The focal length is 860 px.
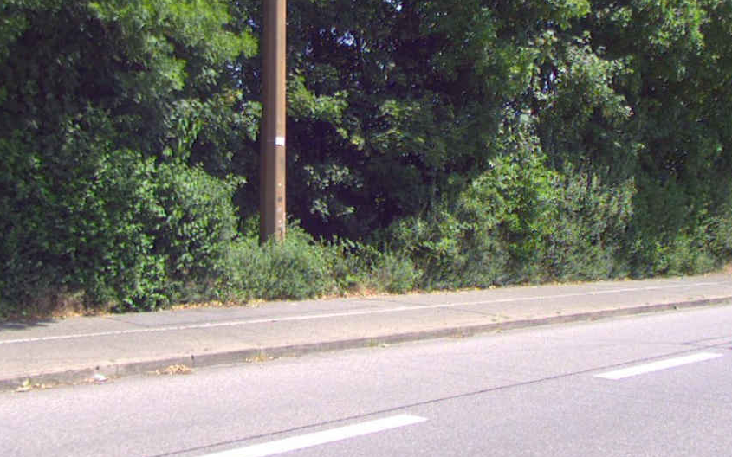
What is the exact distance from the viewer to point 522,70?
65.7 ft

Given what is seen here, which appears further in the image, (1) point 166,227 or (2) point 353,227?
(2) point 353,227

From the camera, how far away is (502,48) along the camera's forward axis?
19.8 m

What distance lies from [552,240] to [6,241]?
46.3 feet

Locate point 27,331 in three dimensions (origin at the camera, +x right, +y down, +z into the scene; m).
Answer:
(-4.20, 1.23, 10.26)

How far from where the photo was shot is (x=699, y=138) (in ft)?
87.0

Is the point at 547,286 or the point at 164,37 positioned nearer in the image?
the point at 164,37

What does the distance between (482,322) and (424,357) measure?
132 inches

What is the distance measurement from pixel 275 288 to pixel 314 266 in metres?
1.07

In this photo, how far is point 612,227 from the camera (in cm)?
2437

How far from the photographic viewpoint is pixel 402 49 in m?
21.7

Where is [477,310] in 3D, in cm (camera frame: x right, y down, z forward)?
(182, 132, 1480)

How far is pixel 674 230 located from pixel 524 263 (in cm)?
758

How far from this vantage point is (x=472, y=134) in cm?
2020

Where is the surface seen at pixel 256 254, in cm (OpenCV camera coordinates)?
(-197, 44, 1523)

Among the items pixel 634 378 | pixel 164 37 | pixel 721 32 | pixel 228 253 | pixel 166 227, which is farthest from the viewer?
pixel 721 32

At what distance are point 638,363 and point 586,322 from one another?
489 centimetres

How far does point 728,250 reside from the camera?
29.6m

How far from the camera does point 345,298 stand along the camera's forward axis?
1587 cm

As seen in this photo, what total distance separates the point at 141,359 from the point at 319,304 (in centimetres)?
576

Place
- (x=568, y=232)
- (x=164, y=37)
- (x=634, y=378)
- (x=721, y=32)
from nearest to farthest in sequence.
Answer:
(x=634, y=378) < (x=164, y=37) < (x=568, y=232) < (x=721, y=32)

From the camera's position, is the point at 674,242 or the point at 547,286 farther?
the point at 674,242

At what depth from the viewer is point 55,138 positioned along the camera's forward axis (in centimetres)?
1200
